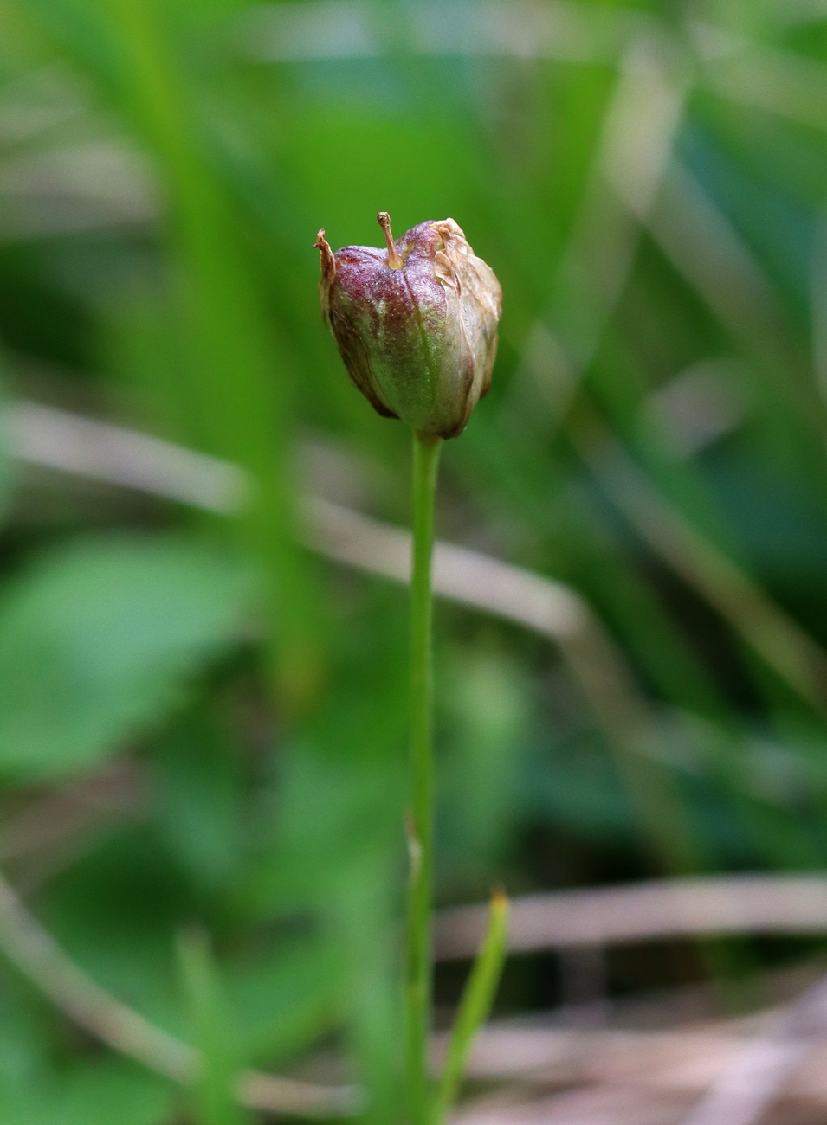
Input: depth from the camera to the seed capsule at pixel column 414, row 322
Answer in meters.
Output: 0.098m
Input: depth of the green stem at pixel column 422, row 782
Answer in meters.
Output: 0.109m
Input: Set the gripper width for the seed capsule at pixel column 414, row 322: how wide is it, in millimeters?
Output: 9mm
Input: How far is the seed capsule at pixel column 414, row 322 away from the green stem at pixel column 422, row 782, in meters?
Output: 0.028m
